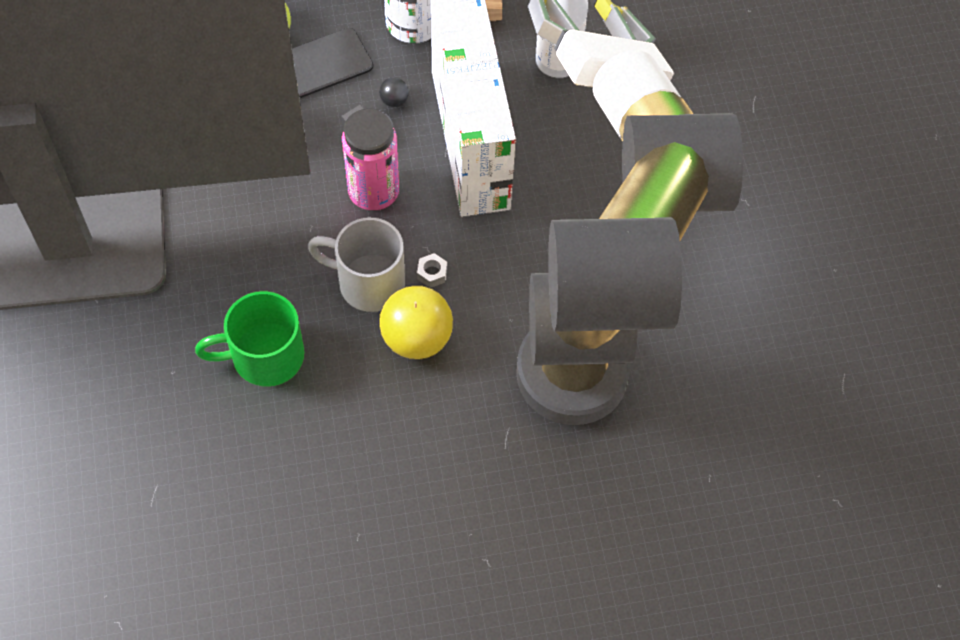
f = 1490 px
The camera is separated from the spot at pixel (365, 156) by one hundred sixty-eight centimetres.
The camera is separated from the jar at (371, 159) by one hundred sixty-eight centimetres.
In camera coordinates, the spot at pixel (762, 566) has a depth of one hundred fifty-nine centimetres.
